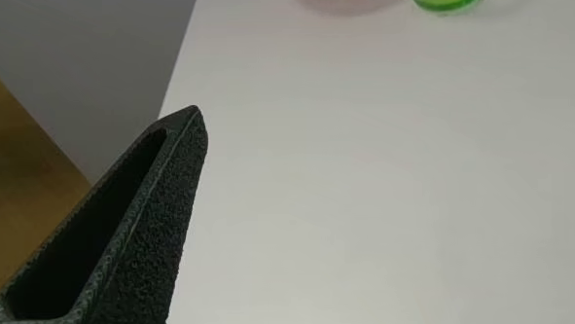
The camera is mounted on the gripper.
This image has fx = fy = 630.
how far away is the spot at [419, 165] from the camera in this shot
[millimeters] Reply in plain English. Measured from the camera, the spot at [419, 165] is 480 mm away.
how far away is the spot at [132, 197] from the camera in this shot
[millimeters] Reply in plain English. Measured from the camera, the spot at [132, 197] is 102 mm away.
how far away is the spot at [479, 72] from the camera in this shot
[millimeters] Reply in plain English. Measured from the camera, the spot at [479, 72] is 522 mm away.
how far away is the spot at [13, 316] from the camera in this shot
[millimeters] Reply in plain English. Measured from the camera, the spot at [13, 316] is 82 mm away.
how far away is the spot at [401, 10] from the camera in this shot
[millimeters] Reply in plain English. Measured from the camera, the spot at [401, 10] is 612 mm away.
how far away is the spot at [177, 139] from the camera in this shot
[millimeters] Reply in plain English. Measured from the camera, the spot at [177, 139] is 113 mm away.
